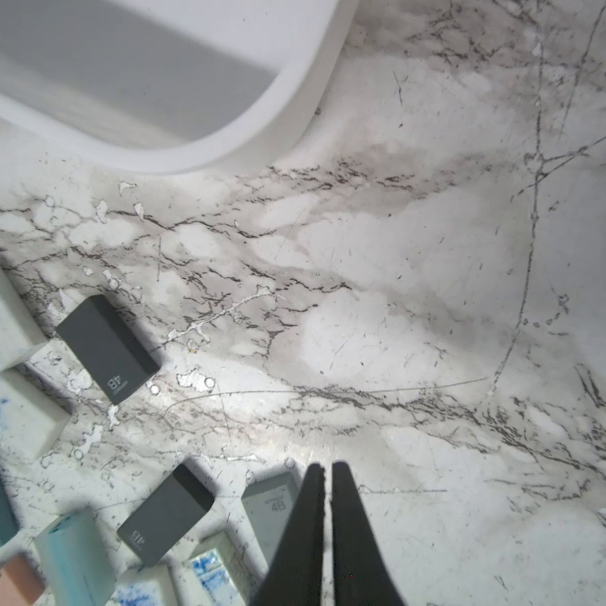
Judging from the image, the dark eraser at (94, 331) is about 4.5 cm long.
